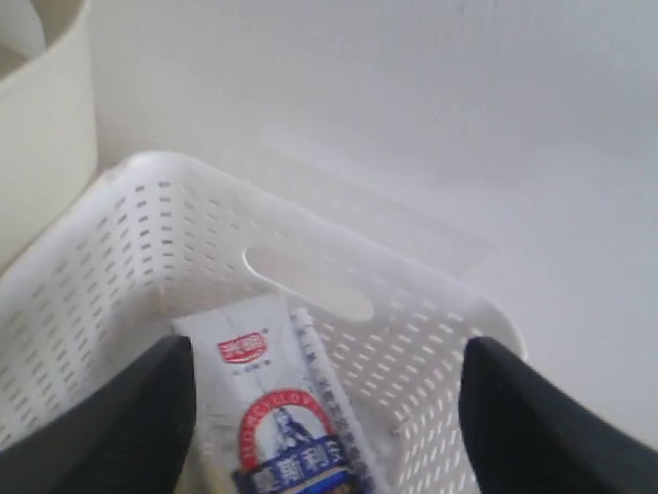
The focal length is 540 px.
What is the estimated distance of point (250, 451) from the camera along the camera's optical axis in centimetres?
17.4

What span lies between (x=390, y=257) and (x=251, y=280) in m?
0.068

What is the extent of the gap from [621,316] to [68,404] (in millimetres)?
210

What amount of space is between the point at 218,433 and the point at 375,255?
7.7cm

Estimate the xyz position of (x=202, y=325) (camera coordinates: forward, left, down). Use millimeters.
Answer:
(197, 46, 28)

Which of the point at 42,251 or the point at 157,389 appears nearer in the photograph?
the point at 157,389

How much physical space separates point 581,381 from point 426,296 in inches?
4.35

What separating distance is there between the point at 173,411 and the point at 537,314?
0.563ft

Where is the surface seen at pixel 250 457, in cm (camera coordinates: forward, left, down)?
(17.4, 2.5, 6.6)

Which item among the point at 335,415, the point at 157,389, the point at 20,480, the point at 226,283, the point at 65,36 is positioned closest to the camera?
the point at 20,480

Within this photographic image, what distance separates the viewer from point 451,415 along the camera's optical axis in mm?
202

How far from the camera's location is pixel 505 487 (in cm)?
9.8

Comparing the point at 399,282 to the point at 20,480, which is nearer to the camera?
the point at 20,480

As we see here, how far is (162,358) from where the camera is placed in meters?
0.103

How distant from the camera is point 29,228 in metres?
0.149

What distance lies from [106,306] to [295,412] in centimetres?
7.7

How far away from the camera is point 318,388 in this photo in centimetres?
18.8

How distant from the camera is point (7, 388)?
0.521ft

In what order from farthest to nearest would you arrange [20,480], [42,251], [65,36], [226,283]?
[226,283] > [42,251] > [65,36] > [20,480]

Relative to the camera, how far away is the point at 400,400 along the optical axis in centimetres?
23.4

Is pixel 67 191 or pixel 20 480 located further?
pixel 67 191

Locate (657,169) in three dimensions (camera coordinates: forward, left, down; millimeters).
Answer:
(167, -101, -24)

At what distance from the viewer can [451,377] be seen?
0.206 meters
